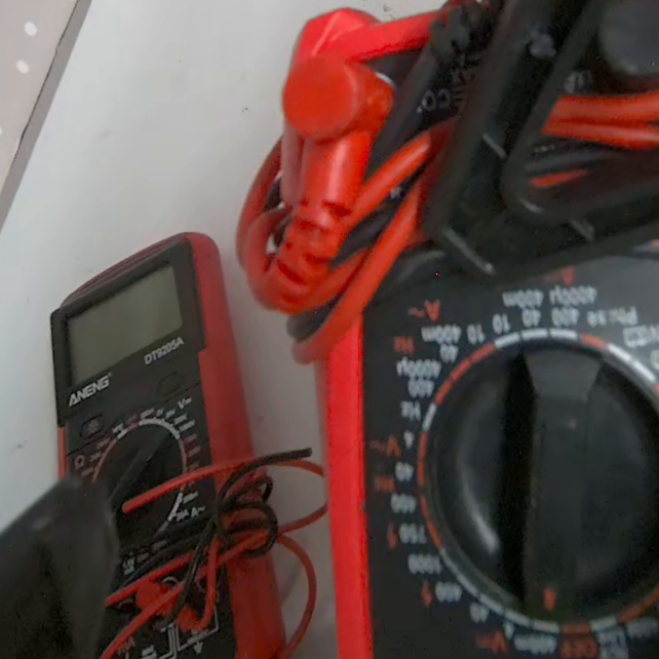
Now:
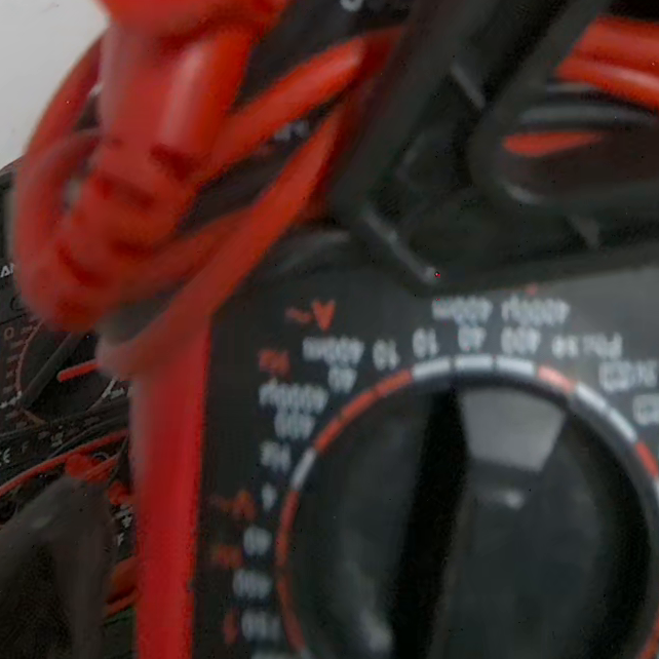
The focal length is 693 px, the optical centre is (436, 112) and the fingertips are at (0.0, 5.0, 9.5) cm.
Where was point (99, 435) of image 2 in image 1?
[166, 560]
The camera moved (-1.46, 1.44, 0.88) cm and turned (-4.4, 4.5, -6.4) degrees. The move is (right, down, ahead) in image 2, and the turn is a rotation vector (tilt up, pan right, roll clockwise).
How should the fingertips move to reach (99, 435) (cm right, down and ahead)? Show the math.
Same point in image 1: (166, 560)
Lens distortion: small, but non-square pixels can throw off triangulation
Depth by eye ≈ 26.2 cm
Right of the camera ≈ -12.8 cm
Down from the camera ≈ 11.5 cm
Offset = (right, down, depth) - fingertips = (-12.8, 11.5, 26.2) - (0.0, 5.0, 9.5) = (-12.8, 6.5, 16.7) cm
If I closed now, would that point be between the fingertips? no
